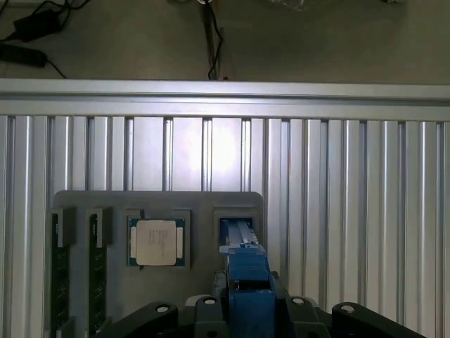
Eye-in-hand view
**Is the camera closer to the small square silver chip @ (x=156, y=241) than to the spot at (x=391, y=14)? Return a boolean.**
True

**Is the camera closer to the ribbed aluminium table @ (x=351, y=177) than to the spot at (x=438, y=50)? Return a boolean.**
True

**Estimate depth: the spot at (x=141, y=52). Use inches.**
44.4 in

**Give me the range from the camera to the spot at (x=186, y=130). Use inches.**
11.1 in

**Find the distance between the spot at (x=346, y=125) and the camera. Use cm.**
28.6 cm

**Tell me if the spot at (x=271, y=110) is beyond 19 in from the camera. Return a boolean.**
False

